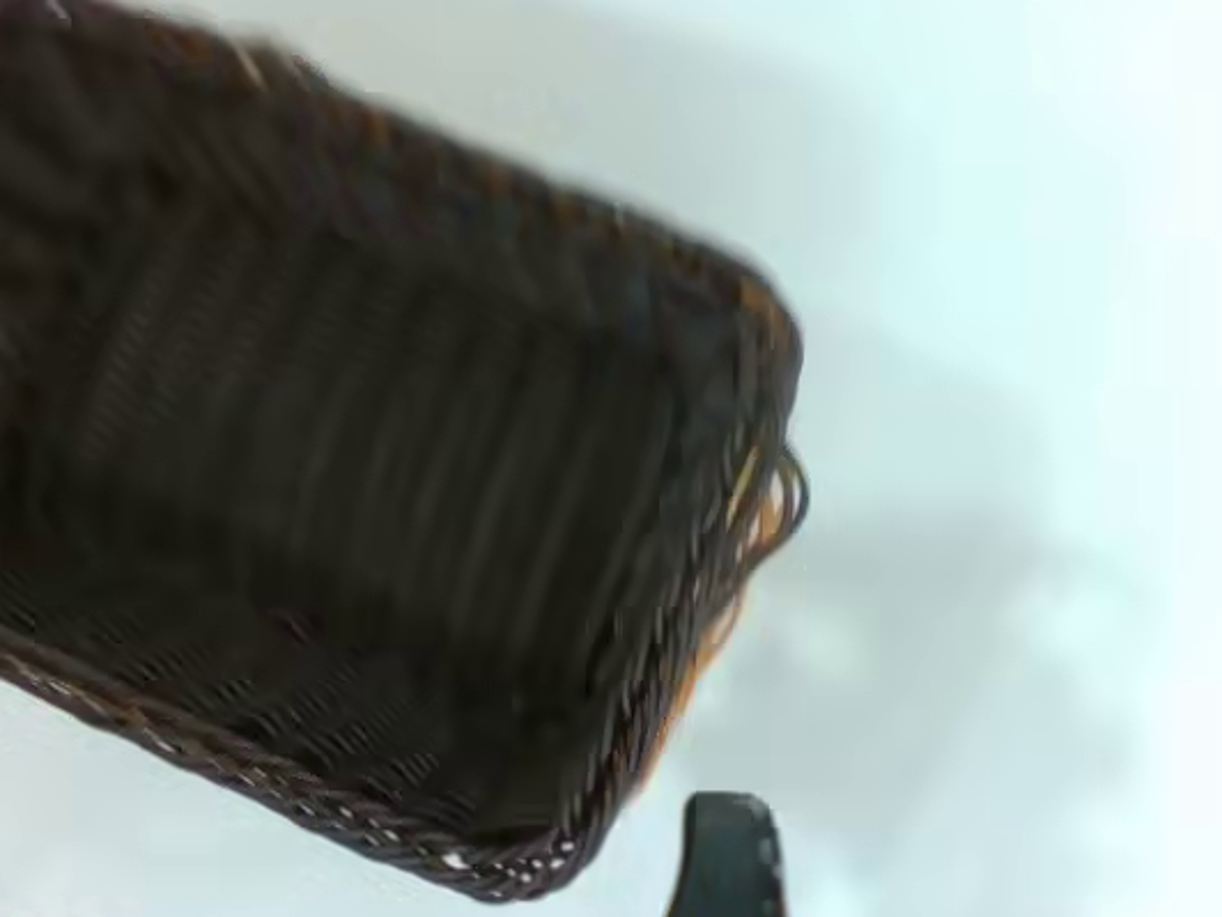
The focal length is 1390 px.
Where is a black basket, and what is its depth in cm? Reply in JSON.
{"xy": [311, 453], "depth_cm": 53.0}
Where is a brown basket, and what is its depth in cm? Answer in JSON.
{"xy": [736, 543], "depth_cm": 41.1}
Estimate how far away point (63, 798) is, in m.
0.561
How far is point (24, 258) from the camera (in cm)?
51.7
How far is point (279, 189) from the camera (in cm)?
49.6
